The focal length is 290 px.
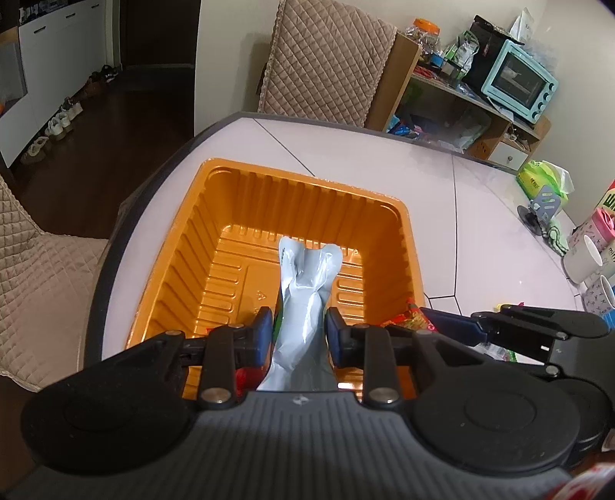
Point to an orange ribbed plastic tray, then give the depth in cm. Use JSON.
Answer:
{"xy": [192, 246], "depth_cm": 23.0}

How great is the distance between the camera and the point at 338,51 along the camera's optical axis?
33.65 inches

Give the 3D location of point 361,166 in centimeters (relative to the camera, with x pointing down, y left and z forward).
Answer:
(-12.1, -9.7, 43.4)

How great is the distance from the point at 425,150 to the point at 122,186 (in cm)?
135.8

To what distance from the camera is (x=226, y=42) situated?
0.97 m

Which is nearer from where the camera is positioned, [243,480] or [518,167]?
[243,480]

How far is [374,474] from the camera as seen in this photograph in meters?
0.04

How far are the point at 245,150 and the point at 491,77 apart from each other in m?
1.14

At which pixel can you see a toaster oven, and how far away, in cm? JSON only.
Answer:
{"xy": [519, 81], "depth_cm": 85.9}

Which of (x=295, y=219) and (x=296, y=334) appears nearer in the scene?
(x=296, y=334)

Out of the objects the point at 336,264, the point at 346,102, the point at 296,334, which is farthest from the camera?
the point at 346,102

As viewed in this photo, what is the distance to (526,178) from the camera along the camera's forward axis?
0.57m

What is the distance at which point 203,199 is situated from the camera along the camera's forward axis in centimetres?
24.8

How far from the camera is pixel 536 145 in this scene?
1026 mm

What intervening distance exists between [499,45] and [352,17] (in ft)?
2.06

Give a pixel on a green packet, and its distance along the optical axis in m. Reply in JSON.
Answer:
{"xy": [538, 179], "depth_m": 0.533}

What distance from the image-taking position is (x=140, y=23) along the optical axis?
1747mm

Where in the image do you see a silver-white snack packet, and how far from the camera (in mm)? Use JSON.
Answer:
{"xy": [308, 285], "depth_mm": 159}

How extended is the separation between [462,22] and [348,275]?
4.510ft

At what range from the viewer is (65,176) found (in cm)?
118.7

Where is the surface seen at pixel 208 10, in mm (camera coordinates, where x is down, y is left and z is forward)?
(-946, 370, 833)
